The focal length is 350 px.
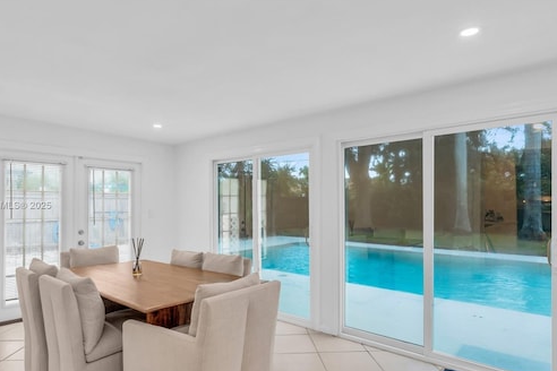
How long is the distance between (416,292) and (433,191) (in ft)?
3.17

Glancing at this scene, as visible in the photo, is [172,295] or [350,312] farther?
[350,312]

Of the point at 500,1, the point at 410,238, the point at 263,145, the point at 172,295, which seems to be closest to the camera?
the point at 500,1

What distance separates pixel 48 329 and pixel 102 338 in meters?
0.36

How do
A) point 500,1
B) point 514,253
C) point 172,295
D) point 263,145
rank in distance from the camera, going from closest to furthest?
1. point 500,1
2. point 172,295
3. point 514,253
4. point 263,145

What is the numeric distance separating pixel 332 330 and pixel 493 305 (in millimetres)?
1491

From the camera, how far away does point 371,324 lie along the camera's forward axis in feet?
11.5

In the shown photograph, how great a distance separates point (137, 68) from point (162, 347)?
1.92 meters

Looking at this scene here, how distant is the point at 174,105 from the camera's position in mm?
3492

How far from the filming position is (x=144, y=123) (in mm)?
4223

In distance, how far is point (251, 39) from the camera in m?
2.17

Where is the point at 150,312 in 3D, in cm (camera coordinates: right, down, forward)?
(-74, 73, 195)

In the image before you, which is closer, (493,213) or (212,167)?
(493,213)

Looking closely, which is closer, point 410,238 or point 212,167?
point 410,238

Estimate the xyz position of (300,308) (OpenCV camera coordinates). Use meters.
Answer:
(0.25, 1.42, 3.99)

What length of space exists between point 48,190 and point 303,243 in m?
3.16

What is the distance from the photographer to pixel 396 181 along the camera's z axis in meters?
3.38

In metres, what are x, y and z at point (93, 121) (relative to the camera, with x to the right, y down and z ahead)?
(-2.17, -0.74, 4.11)

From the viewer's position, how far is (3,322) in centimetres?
375

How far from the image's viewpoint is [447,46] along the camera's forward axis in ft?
7.58

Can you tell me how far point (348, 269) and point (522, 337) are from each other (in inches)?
60.3

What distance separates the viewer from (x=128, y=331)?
1897 mm

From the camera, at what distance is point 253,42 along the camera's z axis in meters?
2.21
